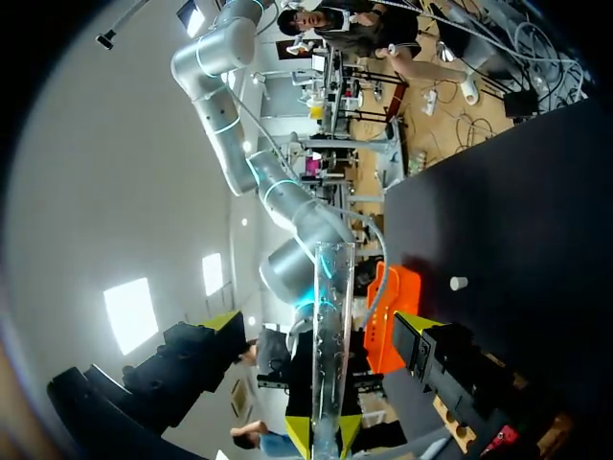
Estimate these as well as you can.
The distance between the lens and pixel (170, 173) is 1.89 metres.
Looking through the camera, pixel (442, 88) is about 1.02 metres away.
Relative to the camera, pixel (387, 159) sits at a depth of 2.16 metres.
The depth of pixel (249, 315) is 4.41 metres.
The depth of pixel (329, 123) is 4.50 metres.
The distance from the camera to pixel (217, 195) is 3.25 metres.
